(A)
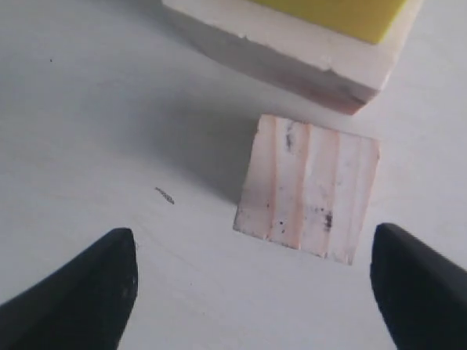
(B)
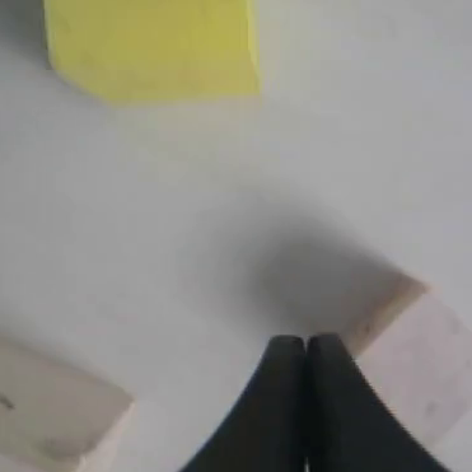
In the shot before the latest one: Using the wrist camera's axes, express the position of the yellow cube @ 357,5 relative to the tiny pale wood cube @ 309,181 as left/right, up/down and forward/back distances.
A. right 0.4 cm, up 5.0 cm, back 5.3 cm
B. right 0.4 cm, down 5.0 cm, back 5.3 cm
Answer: A
